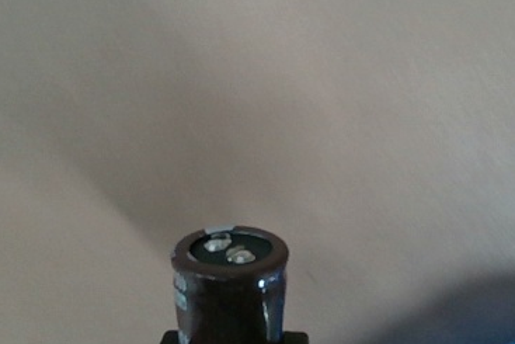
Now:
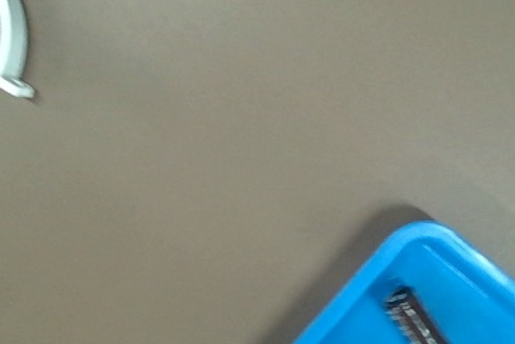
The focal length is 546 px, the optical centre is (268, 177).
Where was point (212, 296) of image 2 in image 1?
out of view
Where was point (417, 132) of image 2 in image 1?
out of view
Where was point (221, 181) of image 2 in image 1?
[159, 142]
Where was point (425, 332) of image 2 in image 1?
out of view
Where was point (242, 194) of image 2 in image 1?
[199, 179]
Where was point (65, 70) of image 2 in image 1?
out of view
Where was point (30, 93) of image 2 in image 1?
out of view
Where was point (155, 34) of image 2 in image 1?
out of view
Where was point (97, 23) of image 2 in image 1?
out of view
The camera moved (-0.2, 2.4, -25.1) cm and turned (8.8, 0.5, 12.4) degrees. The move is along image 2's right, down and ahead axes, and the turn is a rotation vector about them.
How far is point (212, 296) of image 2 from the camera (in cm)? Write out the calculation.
In image 1: out of view, so can't triangulate
Depth ≈ 47.5 cm
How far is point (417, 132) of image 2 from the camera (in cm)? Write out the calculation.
In image 1: out of view, so can't triangulate
Depth ≈ 44.7 cm
